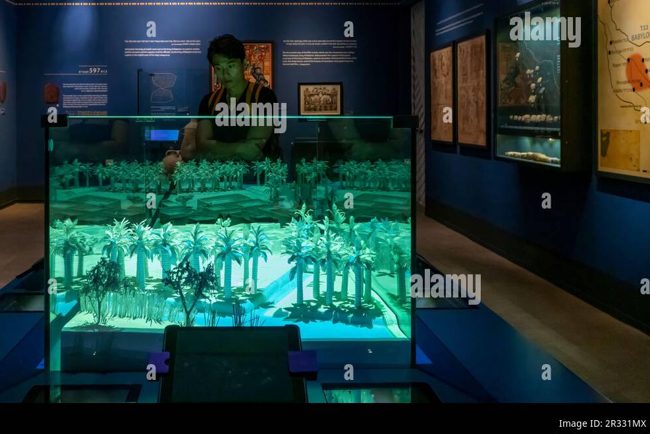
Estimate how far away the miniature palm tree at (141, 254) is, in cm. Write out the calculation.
Opposite edges: (142, 221), (139, 289)
True size: about 21.1 cm
Apparent size = sqrt((142 - 139)^2 + (289 - 221)^2) = 68 px
Focal length: about 600 px
Distance from the camera = focal length * true size / apparent size = 600 * 21.1 / 68 = 186.2 cm
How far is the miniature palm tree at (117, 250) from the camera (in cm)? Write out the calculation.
Opposite edges: (125, 218), (121, 275)
True size: about 17.6 cm
Apparent size = sqrt((125 - 121)^2 + (275 - 218)^2) = 57 px
Distance from the camera = focal length * true size / apparent size = 600 * 17.6 / 57 = 185.3 cm
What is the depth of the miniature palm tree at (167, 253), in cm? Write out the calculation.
Opposite edges: (168, 222), (162, 278)
True size: about 17.6 cm
Apparent size = sqrt((168 - 162)^2 + (278 - 222)^2) = 56 px
Distance from the camera = focal length * true size / apparent size = 600 * 17.6 / 56 = 188.6 cm
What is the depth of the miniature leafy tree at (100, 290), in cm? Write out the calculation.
Opposite edges: (119, 265), (94, 322)
True size: about 19.5 cm
Apparent size = sqrt((119 - 94)^2 + (322 - 265)^2) = 62 px
Distance from the camera = focal length * true size / apparent size = 600 * 19.5 / 62 = 188.7 cm
